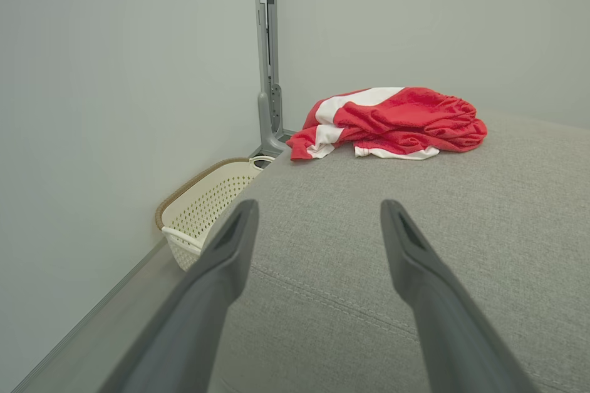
Input: Along whichever side is longest, how long is the red cloth?
Output: ~24.2cm
Input: How far away from the viewer does the red cloth sit?
Output: ~38.4cm
